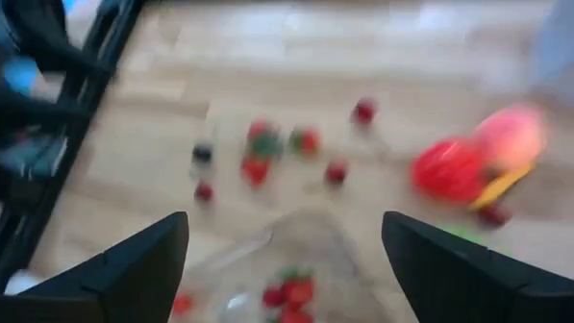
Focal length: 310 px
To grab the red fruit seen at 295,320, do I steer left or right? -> Right
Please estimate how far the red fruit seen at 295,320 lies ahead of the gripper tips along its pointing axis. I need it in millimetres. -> 125mm
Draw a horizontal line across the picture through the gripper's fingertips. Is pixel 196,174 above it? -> Yes
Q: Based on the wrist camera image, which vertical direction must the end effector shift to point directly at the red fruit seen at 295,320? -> Down
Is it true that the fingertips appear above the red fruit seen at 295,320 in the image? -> Yes
